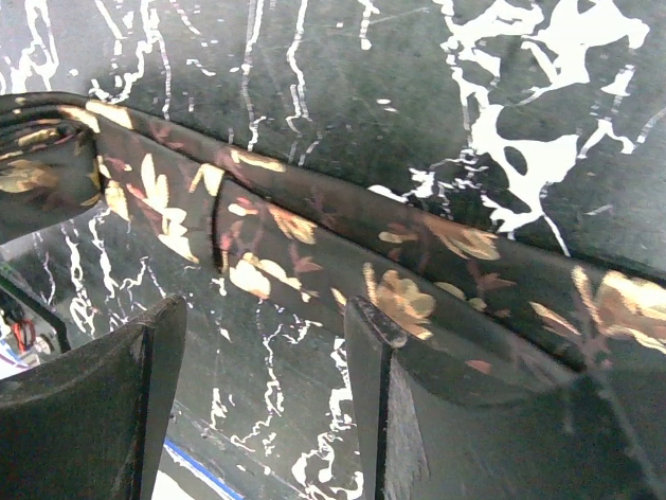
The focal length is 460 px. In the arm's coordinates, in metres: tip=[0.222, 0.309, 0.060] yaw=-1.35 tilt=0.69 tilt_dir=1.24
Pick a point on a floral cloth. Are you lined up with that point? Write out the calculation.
Floral cloth: at (309, 240)
Where the gripper would land if it went straight down: (320, 257)
Error right in the image ~ -0.005 m
Error up in the image ~ 0.005 m
Image right, in the arm's axes = (cos(yaw), sin(yaw)) = (cos(-1.35), sin(-1.35)) = (0.219, -0.976)
Image up, in the arm's axes = (-sin(yaw), cos(yaw)) = (0.976, 0.219)
Move = error right * image right + error up * image up = -0.005 * (0.219, -0.976) + 0.005 * (0.976, 0.219) = (0.004, 0.006) m
New position = tip + move = (0.222, 0.309) + (0.004, 0.006) = (0.226, 0.315) m
Distance to move = sqrt(0.004**2 + 0.006**2) = 0.007 m
Lined up (within 0.02 m)? 0.007 < 0.02, so yes
